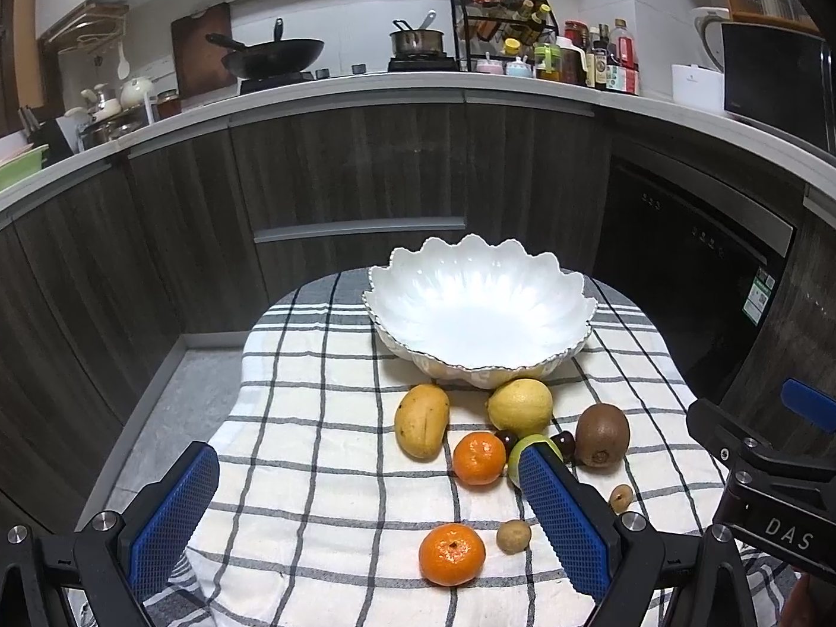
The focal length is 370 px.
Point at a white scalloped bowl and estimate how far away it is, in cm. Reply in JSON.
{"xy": [477, 317], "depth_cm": 46.9}
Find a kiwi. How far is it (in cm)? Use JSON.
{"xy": [601, 434], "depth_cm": 26.0}
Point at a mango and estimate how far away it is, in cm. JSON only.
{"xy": [421, 421], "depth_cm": 31.6}
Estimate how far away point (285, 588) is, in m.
0.225
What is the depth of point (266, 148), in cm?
80.5
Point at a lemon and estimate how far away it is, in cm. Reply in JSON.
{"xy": [521, 406], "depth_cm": 29.8}
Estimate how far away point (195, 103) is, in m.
1.125
